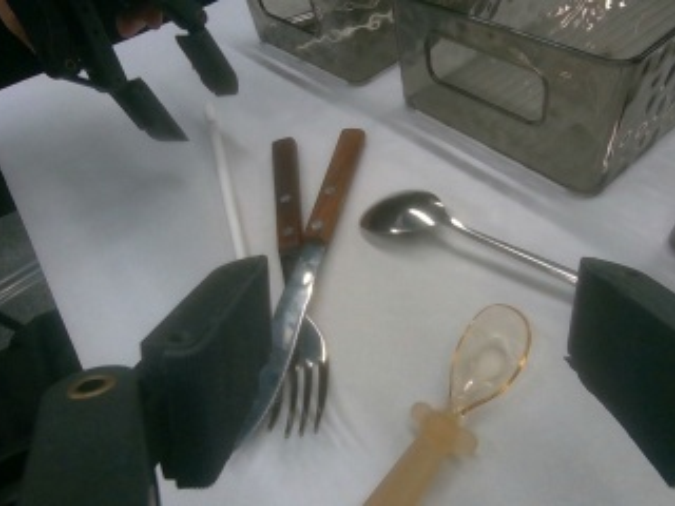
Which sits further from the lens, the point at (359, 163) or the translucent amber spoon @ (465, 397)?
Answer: the point at (359, 163)
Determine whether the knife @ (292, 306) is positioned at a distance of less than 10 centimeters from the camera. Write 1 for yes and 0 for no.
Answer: 0
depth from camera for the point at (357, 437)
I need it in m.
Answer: roughly 0.180 meters
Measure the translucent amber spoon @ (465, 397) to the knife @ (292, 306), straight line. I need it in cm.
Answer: roughly 8.8 centimeters
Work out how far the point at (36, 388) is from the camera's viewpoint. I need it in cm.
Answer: roughly 29.3 centimeters
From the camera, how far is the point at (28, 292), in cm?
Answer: roughly 125.4 centimeters
